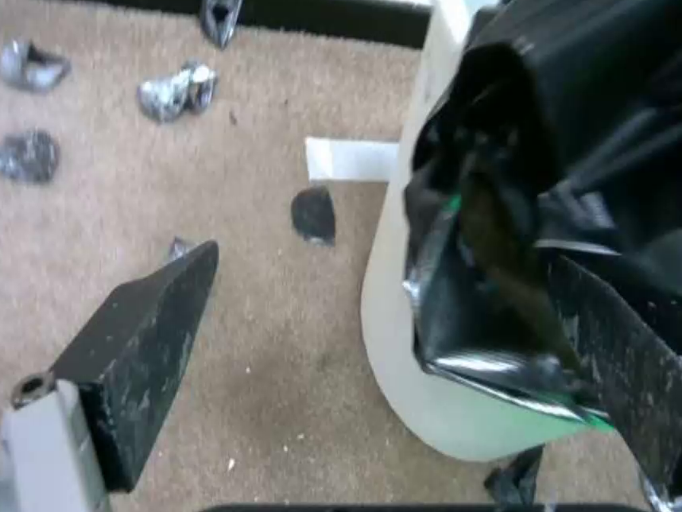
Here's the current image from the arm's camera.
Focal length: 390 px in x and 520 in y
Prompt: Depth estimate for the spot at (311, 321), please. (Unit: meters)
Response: About 0.386 m.

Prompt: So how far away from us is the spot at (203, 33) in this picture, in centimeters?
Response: About 51.9 cm.

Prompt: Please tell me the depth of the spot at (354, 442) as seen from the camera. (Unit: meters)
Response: About 0.345 m.

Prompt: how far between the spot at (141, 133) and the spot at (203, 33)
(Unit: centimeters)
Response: About 15.3 cm.

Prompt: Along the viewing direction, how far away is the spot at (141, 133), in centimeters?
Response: About 43.3 cm.

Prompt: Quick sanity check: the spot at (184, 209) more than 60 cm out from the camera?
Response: No.

